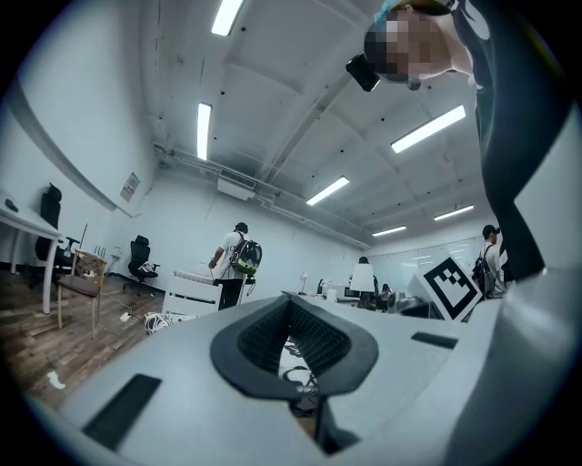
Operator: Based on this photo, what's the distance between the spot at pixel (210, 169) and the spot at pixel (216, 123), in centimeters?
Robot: 116.3 cm
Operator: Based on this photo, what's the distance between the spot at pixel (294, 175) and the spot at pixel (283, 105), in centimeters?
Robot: 189.8 cm
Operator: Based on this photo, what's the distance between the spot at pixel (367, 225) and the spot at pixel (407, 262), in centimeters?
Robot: 227.3 cm
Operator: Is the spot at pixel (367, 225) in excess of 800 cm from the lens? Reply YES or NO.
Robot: NO
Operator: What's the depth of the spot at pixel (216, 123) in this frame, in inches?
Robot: 82.8 in
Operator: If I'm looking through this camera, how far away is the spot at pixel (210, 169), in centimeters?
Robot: 294.3 cm
